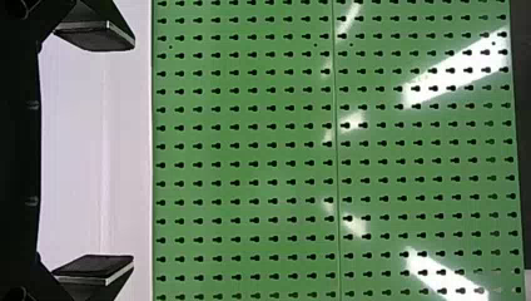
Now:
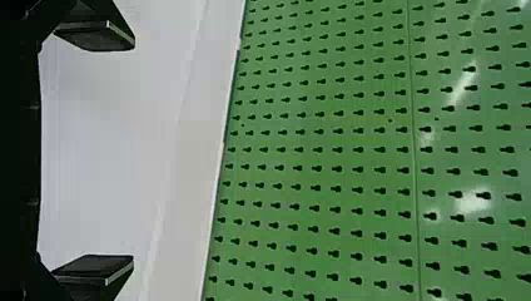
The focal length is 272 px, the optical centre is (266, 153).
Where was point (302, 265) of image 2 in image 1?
[246, 176]
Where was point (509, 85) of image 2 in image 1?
[402, 17]
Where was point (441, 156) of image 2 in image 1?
[353, 76]
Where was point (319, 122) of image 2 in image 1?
[251, 45]
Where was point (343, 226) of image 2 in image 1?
[279, 140]
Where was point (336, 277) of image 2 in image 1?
[274, 182]
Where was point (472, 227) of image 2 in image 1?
[373, 131]
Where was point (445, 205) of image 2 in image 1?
[355, 116]
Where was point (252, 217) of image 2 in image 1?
[193, 141]
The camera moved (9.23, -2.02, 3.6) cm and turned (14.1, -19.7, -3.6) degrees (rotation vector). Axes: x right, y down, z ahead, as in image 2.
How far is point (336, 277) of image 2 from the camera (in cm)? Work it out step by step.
In image 1: (274, 182)
Lens distortion: small
With the camera's turn undone = (274, 182) rotated by (-14.1, 19.7, 3.6) degrees = (372, 262)
Shift in x = 372 − 336 = 36 px
Pixels from centre = 372 − 266 = 106 px
Depth = (focal length × move right − pixels from centre × move ahead) / shift = (272 × 9.23 − 106 × 3.6) / 36 = (2510.56 − 381.6) / 36 = 2128.96 / 36 = 59.1 cm
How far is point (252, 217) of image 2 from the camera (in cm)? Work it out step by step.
In image 1: (193, 141)
Lens distortion: small
With the camera's turn undone = (193, 141) rotated by (-14.1, 19.7, 3.6) degrees = (287, 207)
Shift in x = 287 − 252 = 35 px
Pixels from centre = 287 − 266 = 21 px
Depth = (focal length × move right − pixels from centre × move ahead) / shift = (272 × 9.23 − 21 × 3.6) / 35 = (2510.56 − 75.6) / 35 = 2434.96 / 35 = 69.6 cm
